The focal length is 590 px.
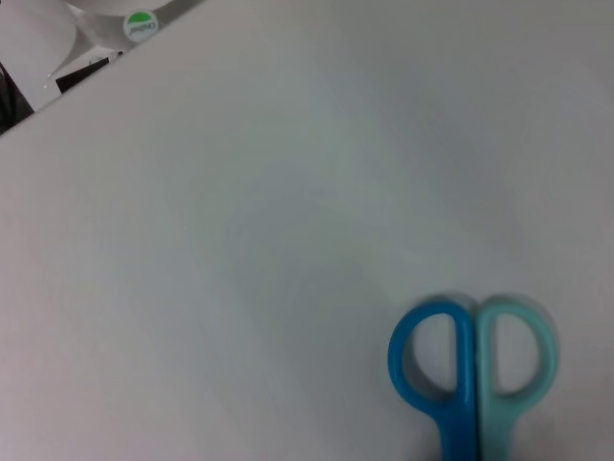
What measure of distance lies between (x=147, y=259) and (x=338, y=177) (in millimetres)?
66

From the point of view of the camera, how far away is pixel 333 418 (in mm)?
187

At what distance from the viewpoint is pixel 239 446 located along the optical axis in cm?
18.6

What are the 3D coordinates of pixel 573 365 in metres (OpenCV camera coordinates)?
(0.084, 0.043, 0.189)

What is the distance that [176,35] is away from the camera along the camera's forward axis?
19.2 cm

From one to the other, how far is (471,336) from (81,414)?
0.122 m

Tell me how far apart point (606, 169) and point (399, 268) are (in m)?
0.074

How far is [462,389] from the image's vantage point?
0.601 feet

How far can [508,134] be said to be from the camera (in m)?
0.192

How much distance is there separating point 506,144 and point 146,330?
0.129 metres

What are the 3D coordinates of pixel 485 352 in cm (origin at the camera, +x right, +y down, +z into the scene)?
(5.5, 3.8, 18.4)

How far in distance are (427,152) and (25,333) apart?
138mm

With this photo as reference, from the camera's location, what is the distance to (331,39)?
193 millimetres

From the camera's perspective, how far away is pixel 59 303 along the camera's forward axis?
187mm

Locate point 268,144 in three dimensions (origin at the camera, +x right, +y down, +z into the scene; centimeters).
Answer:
(-1.2, -2.7, 19.1)

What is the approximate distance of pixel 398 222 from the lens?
190 millimetres

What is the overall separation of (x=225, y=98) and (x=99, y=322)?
81 mm

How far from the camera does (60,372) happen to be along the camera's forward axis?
0.186 m
